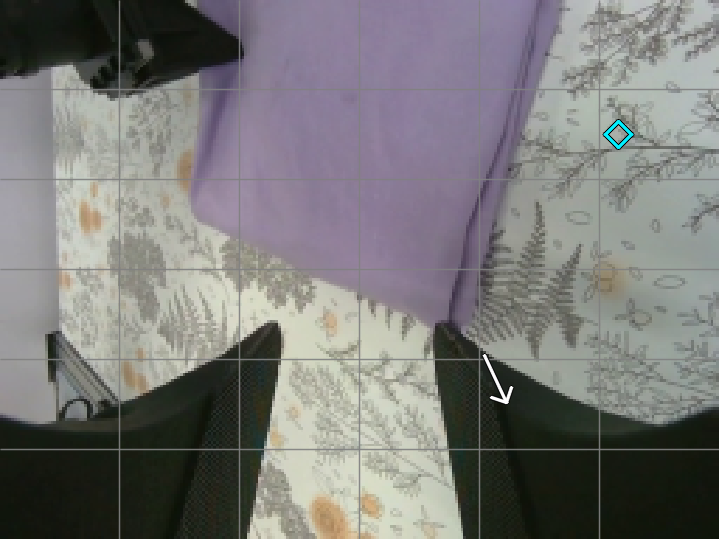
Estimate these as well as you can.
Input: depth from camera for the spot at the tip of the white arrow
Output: 3.2 in.
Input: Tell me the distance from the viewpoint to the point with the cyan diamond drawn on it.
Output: 7.3 in.
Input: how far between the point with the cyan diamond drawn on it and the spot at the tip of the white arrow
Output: 6.2 in.
